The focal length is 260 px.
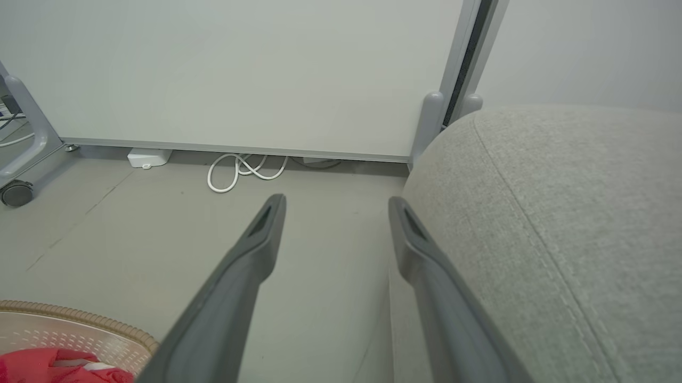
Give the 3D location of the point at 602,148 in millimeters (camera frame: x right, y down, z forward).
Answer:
(179, -28, 168)

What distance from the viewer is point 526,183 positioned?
0.537 ft

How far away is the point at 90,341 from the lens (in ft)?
0.906

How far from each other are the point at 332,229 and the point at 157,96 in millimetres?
490

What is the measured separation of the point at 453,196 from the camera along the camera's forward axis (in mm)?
203

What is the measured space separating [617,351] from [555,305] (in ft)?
0.084

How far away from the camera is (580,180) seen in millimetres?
150

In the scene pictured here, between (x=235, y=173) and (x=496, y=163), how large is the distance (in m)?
0.633

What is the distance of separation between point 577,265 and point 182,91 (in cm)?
68.2

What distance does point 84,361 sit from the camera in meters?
0.281

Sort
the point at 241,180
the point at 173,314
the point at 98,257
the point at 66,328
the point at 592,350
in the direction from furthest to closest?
the point at 241,180
the point at 98,257
the point at 173,314
the point at 66,328
the point at 592,350

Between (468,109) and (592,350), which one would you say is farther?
(468,109)

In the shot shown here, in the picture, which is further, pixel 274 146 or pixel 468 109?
pixel 274 146

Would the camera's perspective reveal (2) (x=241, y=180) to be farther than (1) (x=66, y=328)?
Yes

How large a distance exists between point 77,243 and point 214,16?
52.8cm

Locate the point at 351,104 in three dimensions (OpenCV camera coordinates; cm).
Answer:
(2.6, -18.3, 56.3)

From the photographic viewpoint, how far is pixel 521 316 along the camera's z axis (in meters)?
0.120

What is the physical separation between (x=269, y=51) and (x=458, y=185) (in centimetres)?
45.7

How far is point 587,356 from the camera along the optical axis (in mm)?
94

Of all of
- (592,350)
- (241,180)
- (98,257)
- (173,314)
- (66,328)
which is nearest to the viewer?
(592,350)

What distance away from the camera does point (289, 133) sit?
617mm

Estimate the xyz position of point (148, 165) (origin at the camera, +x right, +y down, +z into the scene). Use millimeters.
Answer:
(-519, -65, 696)

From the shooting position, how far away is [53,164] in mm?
686
